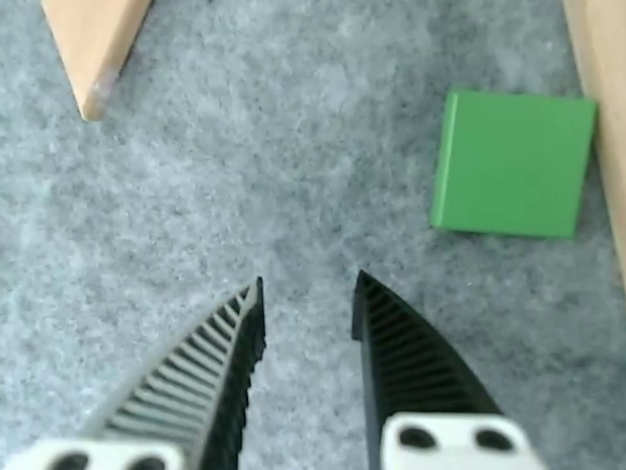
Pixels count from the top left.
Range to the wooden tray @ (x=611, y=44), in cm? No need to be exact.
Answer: 11 centimeters.
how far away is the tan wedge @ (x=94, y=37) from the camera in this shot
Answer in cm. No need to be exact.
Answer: I'd say 13 centimeters.
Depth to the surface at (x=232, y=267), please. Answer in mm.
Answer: Maybe 141 millimeters.
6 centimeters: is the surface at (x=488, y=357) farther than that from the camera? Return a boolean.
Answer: True
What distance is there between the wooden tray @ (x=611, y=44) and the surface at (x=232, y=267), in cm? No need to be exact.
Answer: Best guess: 12 centimeters.
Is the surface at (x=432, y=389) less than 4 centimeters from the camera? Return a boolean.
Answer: False
